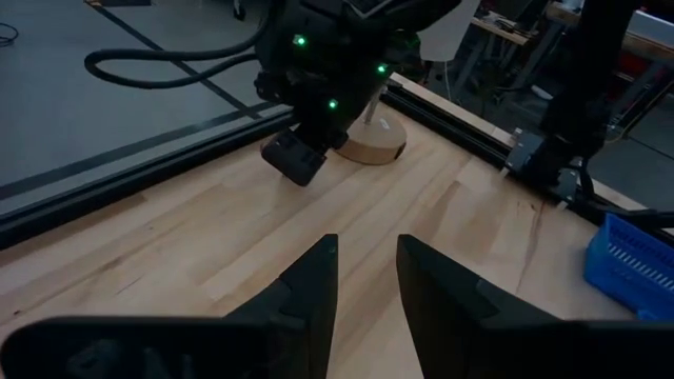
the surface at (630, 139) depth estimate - 333.9 cm
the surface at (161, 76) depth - 213.5 cm
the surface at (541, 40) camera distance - 256.1 cm
